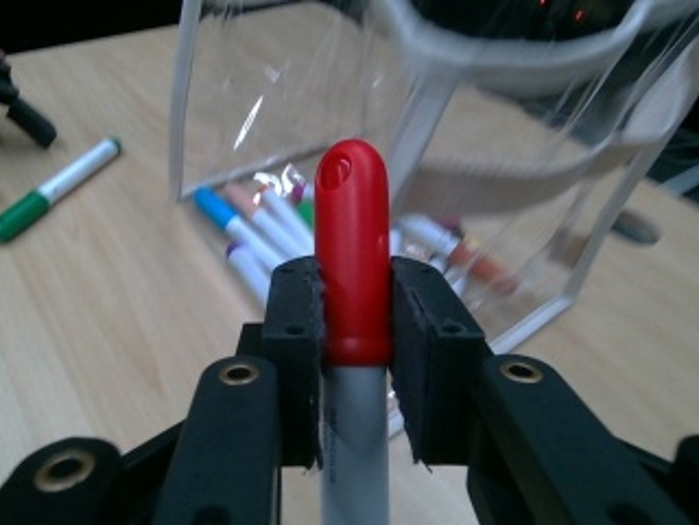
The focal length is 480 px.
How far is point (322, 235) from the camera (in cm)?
10.4
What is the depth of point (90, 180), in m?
0.387
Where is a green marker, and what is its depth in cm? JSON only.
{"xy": [20, 215], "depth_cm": 33.4}
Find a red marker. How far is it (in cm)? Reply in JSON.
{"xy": [350, 180], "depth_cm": 10.2}
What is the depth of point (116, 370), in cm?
27.3
